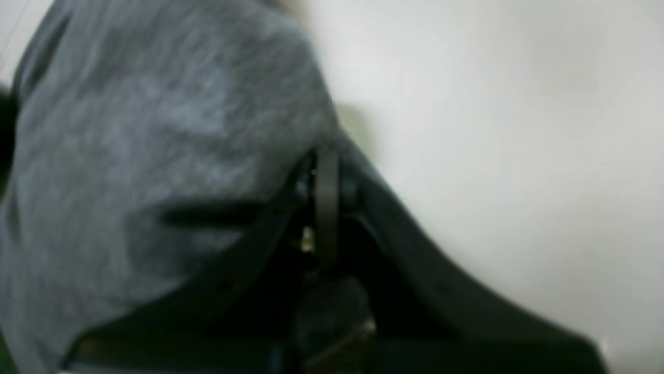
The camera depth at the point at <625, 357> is 10.9 centimetres.
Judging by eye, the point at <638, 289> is 10.8 centimetres from the camera.
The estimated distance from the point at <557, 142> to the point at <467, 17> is 6.4 centimetres.
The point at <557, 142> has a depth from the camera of 11.4 centimetres.
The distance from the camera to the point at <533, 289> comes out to 11.6 centimetres.
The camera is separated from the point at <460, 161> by 12.2 centimetres.
